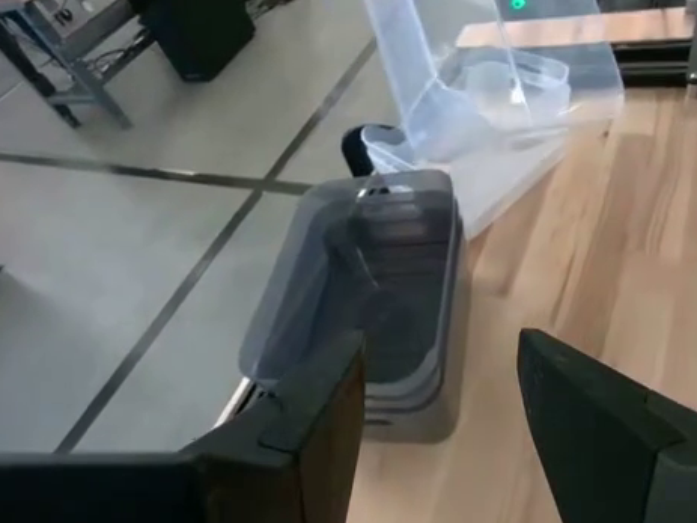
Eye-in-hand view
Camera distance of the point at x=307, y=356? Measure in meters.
0.434
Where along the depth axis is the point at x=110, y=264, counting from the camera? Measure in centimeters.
230.9
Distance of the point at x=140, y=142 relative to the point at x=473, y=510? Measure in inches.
120.9
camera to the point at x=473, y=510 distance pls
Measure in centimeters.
34.5
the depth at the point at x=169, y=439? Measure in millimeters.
1573
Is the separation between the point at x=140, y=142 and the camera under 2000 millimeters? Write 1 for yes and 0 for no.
0
